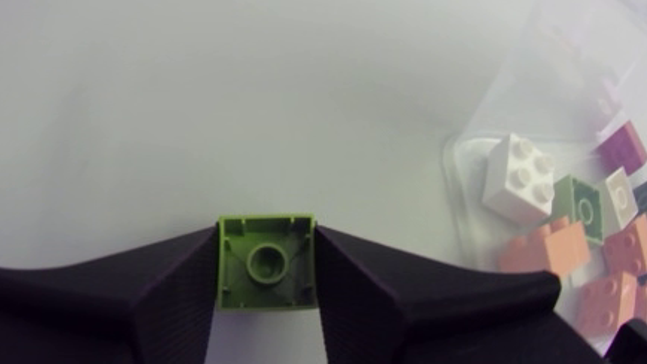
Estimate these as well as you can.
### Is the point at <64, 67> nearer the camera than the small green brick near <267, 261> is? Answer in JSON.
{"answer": false}

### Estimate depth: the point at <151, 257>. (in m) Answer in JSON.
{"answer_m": 0.064}

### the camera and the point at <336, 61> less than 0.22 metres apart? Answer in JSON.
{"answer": true}

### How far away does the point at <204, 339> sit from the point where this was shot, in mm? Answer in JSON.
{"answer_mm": 86}

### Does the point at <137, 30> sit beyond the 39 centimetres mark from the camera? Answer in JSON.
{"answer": false}

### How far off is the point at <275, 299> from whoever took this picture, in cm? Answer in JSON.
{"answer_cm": 10.1}

